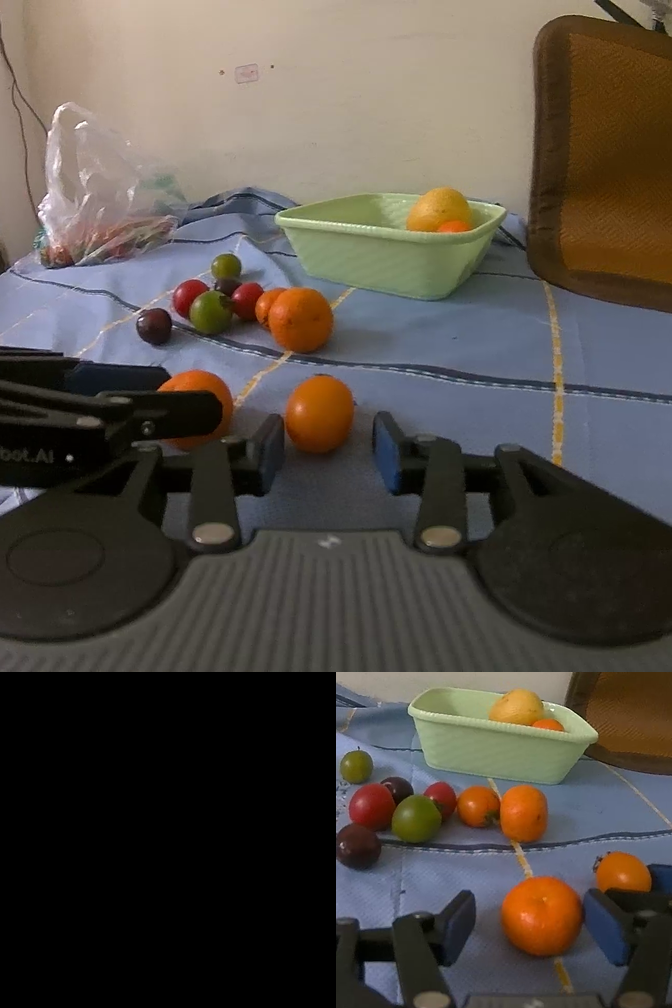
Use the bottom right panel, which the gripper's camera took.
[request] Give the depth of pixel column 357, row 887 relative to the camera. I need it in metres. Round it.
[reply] roughly 0.17 m
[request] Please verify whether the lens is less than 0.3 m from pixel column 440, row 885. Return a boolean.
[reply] true
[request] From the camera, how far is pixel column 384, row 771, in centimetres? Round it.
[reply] roughly 28 cm
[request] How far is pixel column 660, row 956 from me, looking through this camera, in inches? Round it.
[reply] roughly 3 in
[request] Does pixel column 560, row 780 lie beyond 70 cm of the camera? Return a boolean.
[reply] false
